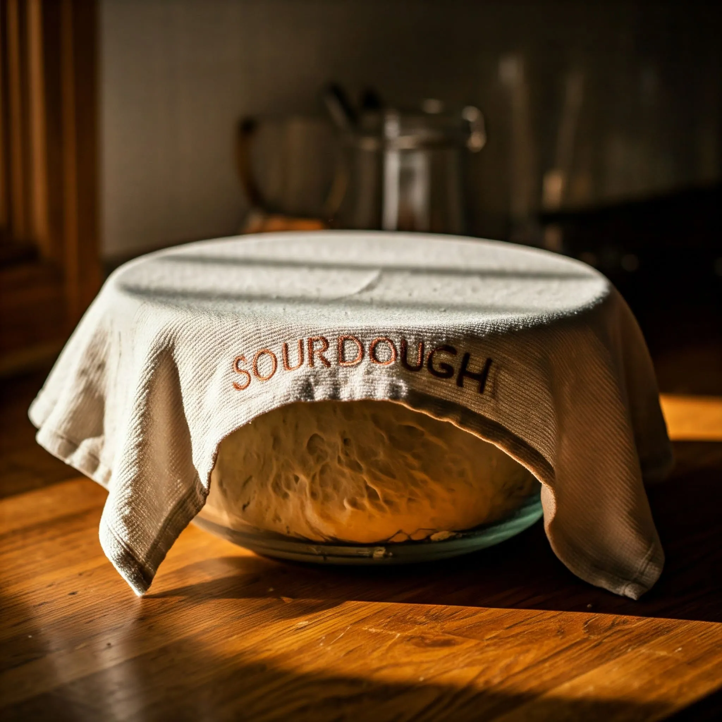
camera-to-sourdough dough ball distance: 88 centimeters
depth at the white kitchen towel: 85 centimeters
